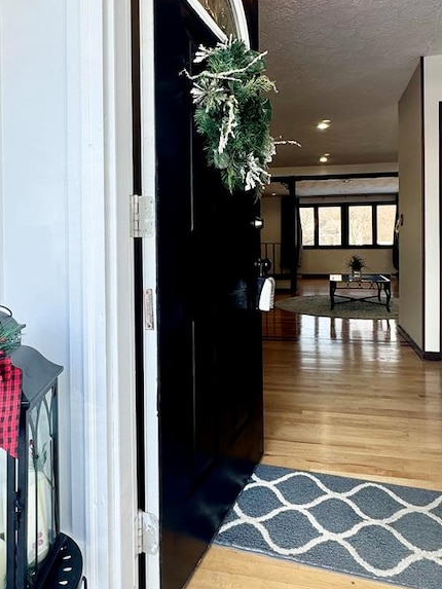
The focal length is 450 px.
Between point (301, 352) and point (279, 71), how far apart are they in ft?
9.14

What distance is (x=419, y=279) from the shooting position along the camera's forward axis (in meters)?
4.31

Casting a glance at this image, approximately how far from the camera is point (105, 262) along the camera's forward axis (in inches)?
42.2

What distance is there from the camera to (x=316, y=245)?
1261cm

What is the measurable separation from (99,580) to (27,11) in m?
1.39

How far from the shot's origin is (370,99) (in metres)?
5.08

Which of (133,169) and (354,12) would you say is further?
(354,12)

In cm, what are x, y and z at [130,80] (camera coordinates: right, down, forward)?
(-23, -55, 112)

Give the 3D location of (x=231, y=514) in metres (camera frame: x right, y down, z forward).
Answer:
(0.05, 0.88, 1.95)

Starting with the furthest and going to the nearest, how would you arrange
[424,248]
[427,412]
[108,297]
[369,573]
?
[424,248], [427,412], [369,573], [108,297]

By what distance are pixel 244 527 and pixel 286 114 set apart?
499 centimetres

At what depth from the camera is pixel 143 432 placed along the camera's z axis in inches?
50.5

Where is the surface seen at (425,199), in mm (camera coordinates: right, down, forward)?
(1882, -880, 4079)

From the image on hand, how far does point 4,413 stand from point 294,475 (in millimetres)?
1722

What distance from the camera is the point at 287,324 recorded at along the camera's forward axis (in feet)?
20.2

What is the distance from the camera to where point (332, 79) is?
4.43m

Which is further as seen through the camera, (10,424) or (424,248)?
(424,248)

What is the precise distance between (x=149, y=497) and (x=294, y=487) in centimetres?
103

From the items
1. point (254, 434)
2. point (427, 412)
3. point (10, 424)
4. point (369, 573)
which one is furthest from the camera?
point (427, 412)

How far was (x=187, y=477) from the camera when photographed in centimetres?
149

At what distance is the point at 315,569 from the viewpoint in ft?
5.34

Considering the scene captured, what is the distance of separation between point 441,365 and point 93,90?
3942 mm

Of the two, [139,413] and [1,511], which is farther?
[139,413]
